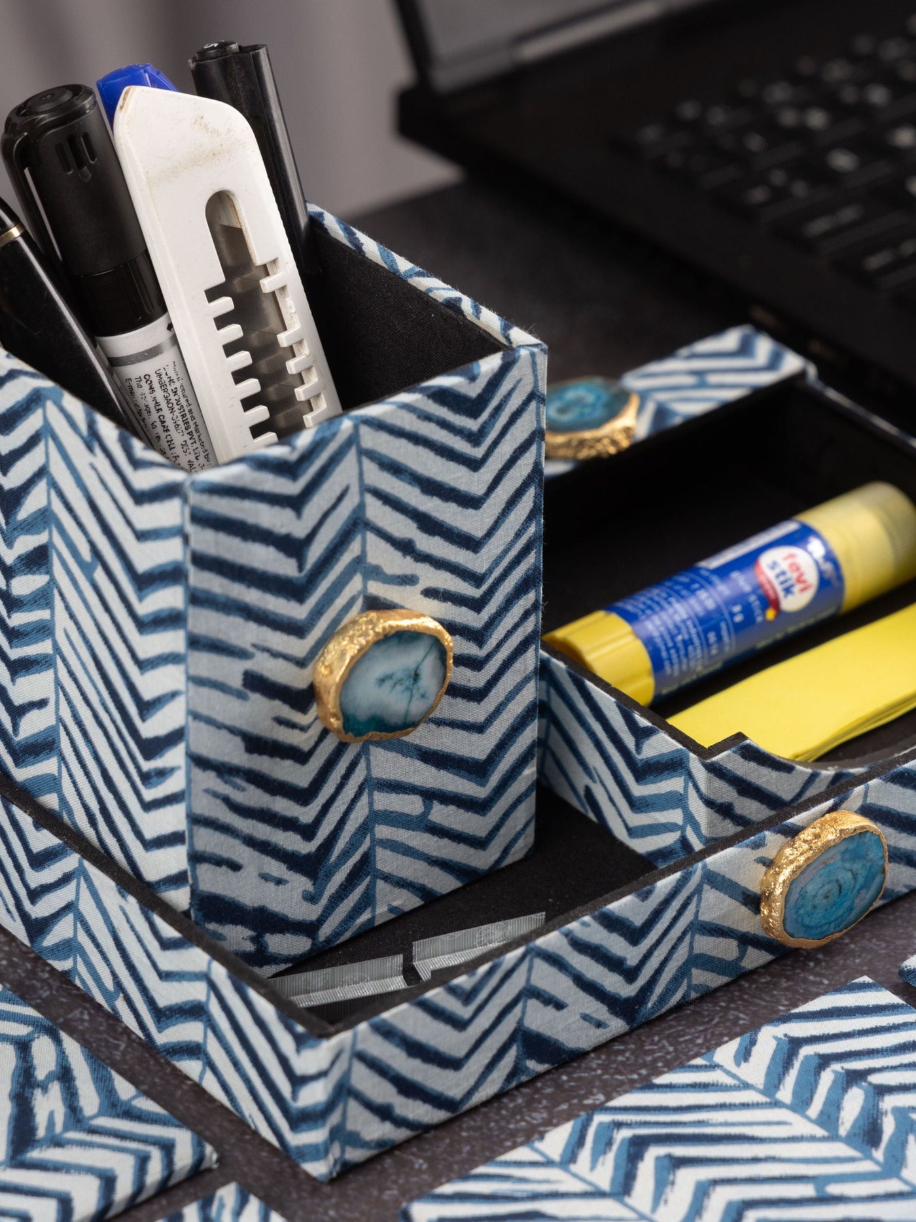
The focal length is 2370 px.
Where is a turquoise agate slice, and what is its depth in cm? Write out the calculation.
Location: (835, 887)
Endpoints: (789, 936), (880, 842)
Span in the image = sqrt((880 - 789)^2 + (936 - 842)^2) = 131 px
True span: about 2.8 cm
Distance from the camera = focal length * true span / span in the image = 2370 * 2.8 / 131 = 50.7 cm
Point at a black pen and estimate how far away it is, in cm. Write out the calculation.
Location: (266, 126)
Endpoints: (222, 43), (320, 270)
Span in the image = sqrt((320 - 222)^2 + (270 - 43)^2) = 247 px
True span: about 5.2 cm
Distance from the camera = focal length * true span / span in the image = 2370 * 5.2 / 247 = 49.9 cm
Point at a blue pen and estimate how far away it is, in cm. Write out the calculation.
Location: (127, 78)
Endpoints: (99, 95), (163, 72)
Span in the image = sqrt((163 - 99)^2 + (95 - 72)^2) = 68 px
True span: about 1.4 cm
Distance from the camera = focal length * true span / span in the image = 2370 * 1.4 / 68 = 48.8 cm
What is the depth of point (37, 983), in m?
0.51
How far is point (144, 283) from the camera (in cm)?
48.4
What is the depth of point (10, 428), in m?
0.47
